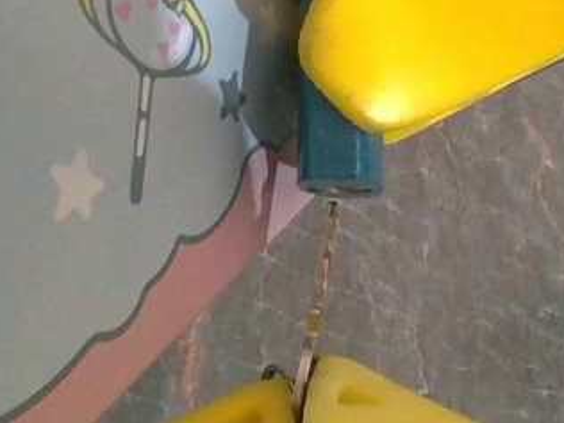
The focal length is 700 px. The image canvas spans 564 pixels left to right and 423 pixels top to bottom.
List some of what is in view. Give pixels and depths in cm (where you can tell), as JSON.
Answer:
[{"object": "padlock", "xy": [340, 154], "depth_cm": 8.6}, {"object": "key", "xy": [320, 282]}]

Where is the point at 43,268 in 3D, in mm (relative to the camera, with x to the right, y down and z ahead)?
(-22, 5, 66)

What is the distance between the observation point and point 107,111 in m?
0.071

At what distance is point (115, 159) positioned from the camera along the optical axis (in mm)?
73

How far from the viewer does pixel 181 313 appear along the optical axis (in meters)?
0.086

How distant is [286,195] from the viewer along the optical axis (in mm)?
103

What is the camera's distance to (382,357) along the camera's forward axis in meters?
0.245

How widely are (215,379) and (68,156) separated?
0.149 m

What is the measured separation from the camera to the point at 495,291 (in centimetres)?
29.6

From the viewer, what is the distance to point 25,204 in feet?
0.209

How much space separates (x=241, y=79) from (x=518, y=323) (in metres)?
0.237

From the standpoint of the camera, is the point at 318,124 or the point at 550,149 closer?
the point at 318,124

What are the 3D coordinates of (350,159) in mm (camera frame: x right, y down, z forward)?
(8, -6, 86)

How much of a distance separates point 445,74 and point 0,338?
0.053 meters

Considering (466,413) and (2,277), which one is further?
(466,413)

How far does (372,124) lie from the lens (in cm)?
8.2

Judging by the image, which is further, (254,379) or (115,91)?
(254,379)

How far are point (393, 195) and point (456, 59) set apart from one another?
0.218 meters
